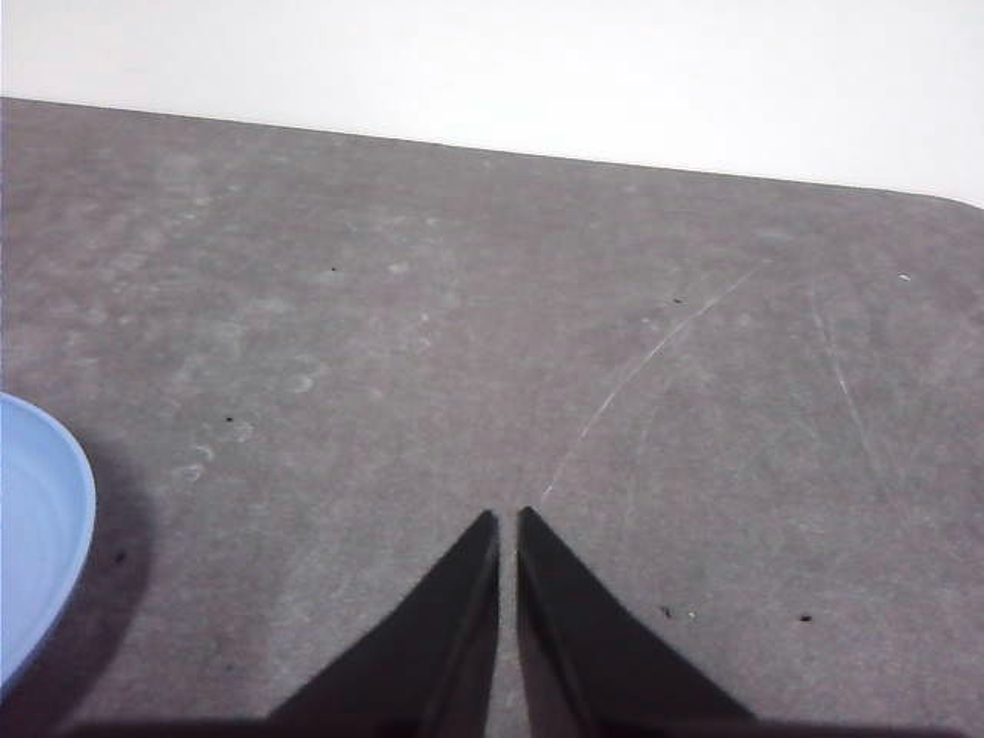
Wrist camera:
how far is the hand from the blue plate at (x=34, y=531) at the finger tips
217mm
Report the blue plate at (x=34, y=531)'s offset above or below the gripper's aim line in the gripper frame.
down 75mm
